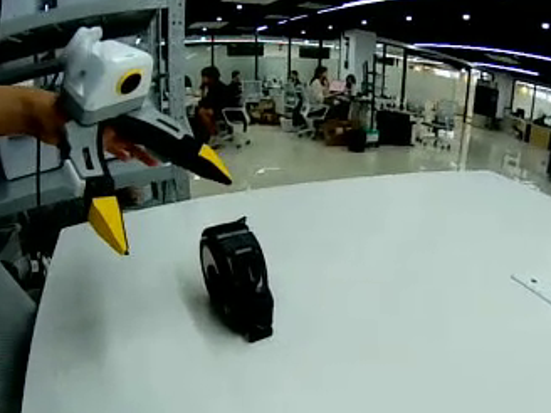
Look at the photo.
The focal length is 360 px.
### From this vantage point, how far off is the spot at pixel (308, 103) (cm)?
Close to 550.8cm.

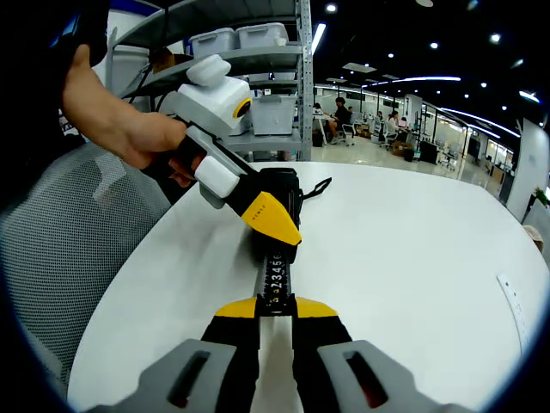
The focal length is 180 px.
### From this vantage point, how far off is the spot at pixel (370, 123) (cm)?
Close to 484.2cm.

